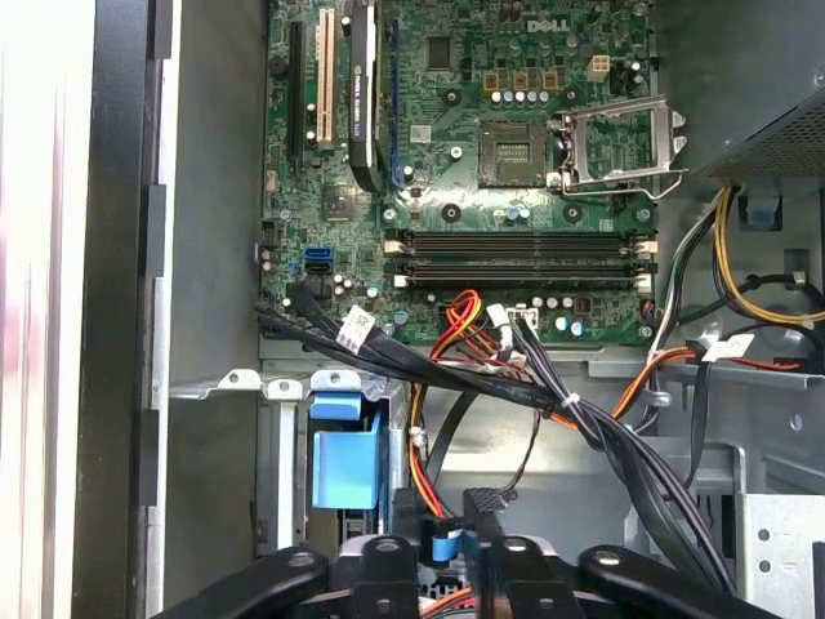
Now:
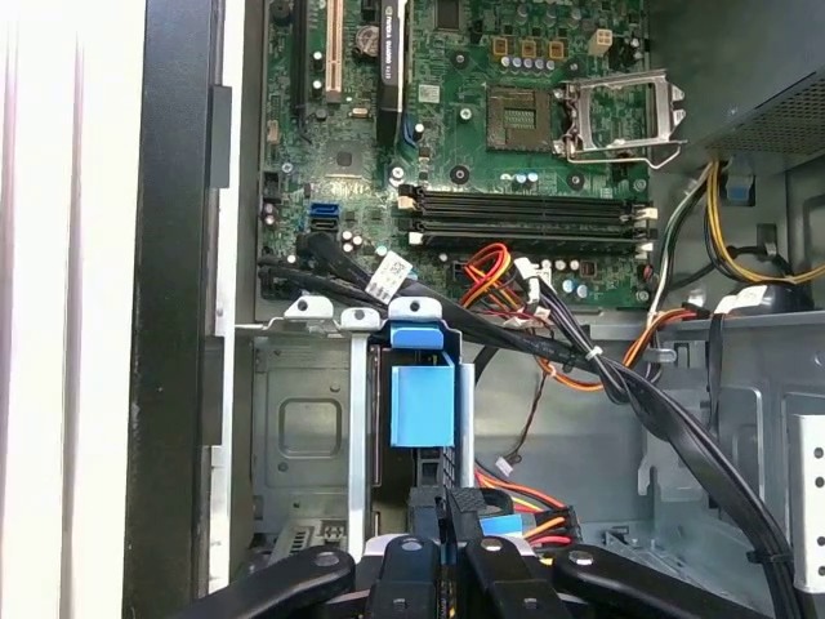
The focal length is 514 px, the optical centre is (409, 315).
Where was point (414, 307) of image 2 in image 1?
[334, 379]
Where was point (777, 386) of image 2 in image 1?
[757, 448]
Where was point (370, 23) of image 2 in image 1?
hidden
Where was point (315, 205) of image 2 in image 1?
[309, 250]
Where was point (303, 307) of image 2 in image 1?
[234, 379]
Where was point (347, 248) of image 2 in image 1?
[338, 290]
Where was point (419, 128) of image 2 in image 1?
[407, 170]
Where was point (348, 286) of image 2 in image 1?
[321, 336]
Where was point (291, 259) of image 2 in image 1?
[287, 303]
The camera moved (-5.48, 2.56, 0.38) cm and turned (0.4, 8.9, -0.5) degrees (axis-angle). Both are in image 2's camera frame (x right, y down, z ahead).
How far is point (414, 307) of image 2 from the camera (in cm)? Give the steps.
Match in image 1: (334, 379)
Lens distortion: small
Without the rotation = (334, 379) rotated by (-0.4, -8.9, 0.5) degrees = (249, 384)
Parallax in x = 249 - 414 = -165 px
Pixels from centre = 249 - 409 = -160 px
Depth = (focal length × move right - pixels from centre × move ahead) / parallax = (514 × (-5.48) - (-160) × 0.38) / (-165) = (-2816.72 - (-60.8)) / (-165) = -2755.92 / (-165) = 16.7 cm
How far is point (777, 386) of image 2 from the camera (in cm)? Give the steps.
Match in image 1: (757, 448)
Lens distortion: small
Without the rotation = (757, 448) rotated by (-0.4, -8.9, 0.5) degrees = (650, 443)
Parallax in x = 650 - 777 = -127 px
Pixels from centre = 650 - 409 = 241 px
Depth = (focal length × move right - pixels from centre × move ahead) / parallax = (514 × (-5.48) - 241 × 0.38) / (-127) = (-2816.72 - 91.58) / (-127) = -2908.3 / (-127) = 22.9 cm
